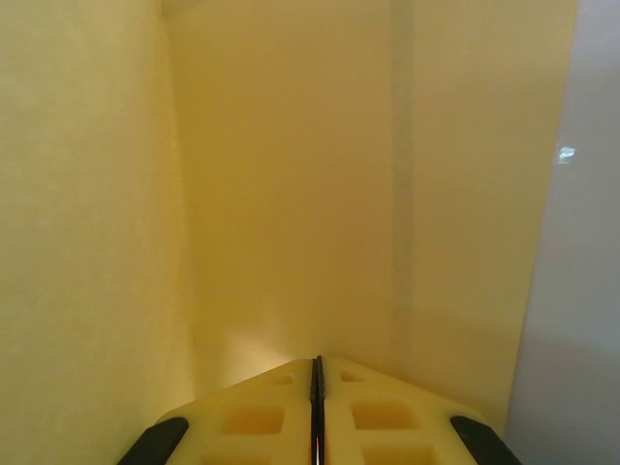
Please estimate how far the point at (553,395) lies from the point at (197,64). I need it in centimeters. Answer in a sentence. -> distance from the point at (553,395) to the point at (197,64) is roughly 10 centimeters
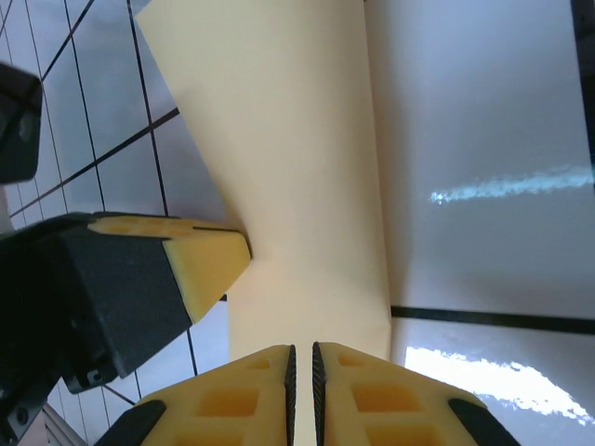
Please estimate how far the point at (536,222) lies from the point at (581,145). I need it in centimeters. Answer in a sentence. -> distance from the point at (536,222) to the point at (581,145) is roughly 2 centimeters
